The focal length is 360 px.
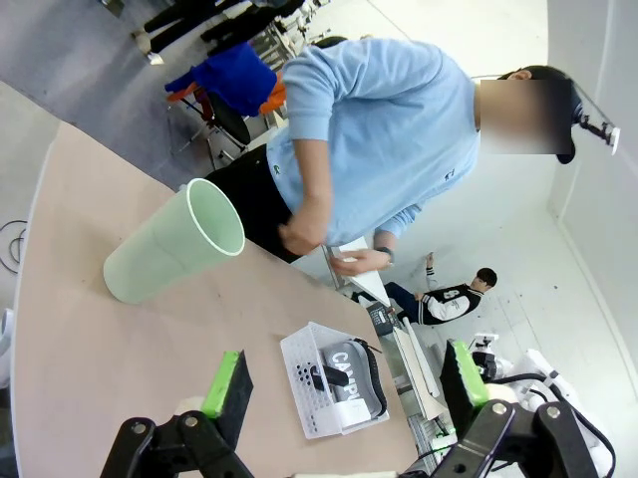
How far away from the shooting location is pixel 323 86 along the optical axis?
0.644 metres

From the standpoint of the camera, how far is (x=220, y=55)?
7.030 ft

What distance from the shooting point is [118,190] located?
441mm

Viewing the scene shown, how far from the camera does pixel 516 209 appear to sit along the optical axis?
3486mm

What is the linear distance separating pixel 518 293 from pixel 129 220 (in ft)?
11.988

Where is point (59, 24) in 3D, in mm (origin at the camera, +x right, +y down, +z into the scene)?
(-1632, -1422, 1411)

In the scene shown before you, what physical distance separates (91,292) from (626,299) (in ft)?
12.155

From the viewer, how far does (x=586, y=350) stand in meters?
2.759

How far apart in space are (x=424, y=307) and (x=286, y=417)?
3.222m

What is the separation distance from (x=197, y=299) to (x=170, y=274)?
0.168m

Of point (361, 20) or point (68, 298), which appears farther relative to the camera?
point (361, 20)

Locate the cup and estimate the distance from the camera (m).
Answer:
(175, 244), 0.319 m

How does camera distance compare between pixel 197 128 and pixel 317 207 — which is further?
pixel 197 128

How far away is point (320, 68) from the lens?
63.1 cm

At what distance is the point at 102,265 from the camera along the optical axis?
0.367 m

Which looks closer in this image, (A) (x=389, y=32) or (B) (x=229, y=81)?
(B) (x=229, y=81)

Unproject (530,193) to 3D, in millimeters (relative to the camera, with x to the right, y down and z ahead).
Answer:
(2143, -663, 3325)

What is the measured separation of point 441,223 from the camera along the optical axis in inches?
142.99
